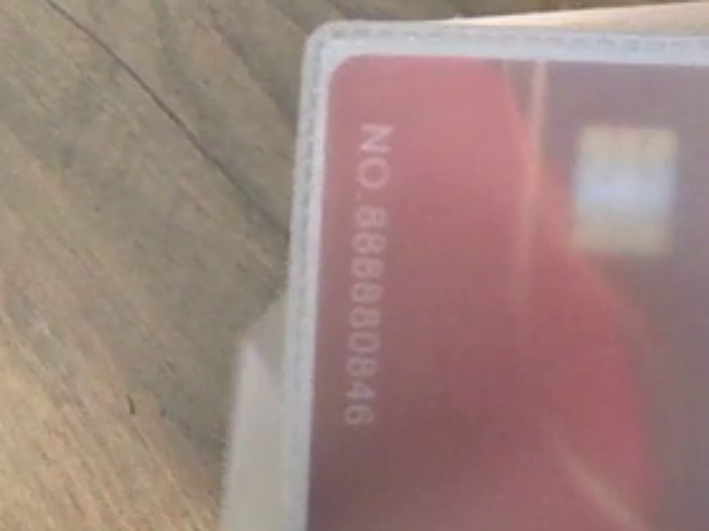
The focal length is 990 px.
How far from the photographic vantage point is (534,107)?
9.8cm

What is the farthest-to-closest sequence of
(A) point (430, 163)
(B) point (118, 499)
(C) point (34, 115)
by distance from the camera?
(C) point (34, 115) > (B) point (118, 499) > (A) point (430, 163)

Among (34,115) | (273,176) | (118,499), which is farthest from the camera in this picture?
(34,115)

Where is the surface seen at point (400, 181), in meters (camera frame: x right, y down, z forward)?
(0.004, -0.008, 0.098)

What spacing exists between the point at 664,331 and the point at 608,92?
0.075ft

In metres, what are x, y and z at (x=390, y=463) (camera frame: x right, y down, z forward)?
(0.003, 0.020, 0.098)

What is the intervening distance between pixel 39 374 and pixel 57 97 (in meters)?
0.067

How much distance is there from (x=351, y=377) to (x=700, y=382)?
33mm

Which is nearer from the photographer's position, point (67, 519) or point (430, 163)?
point (430, 163)

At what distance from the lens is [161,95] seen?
0.200 metres

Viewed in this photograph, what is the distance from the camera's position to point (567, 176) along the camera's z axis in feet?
0.320

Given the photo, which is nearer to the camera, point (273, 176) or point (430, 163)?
point (430, 163)

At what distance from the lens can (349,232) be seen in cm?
9.8

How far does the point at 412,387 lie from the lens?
9.7 cm

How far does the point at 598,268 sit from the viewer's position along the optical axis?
9.7cm

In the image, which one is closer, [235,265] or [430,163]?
[430,163]

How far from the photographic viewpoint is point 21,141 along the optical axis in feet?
0.804

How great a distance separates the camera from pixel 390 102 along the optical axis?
98mm

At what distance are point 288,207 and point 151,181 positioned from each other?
0.044 meters

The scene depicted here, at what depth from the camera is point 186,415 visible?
0.628 feet

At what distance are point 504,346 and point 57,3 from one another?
17.3 centimetres

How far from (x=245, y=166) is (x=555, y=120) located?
0.299ft

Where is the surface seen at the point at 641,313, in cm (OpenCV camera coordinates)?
(2.7, 0.5, 9.8)
